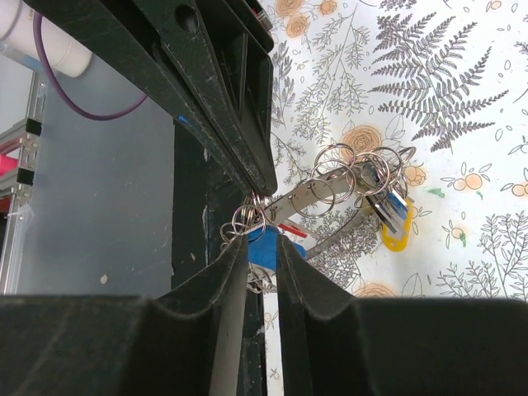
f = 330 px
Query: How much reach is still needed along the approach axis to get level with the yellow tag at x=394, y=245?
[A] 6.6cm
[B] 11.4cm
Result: A
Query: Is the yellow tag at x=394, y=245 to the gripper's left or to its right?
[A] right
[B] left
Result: A
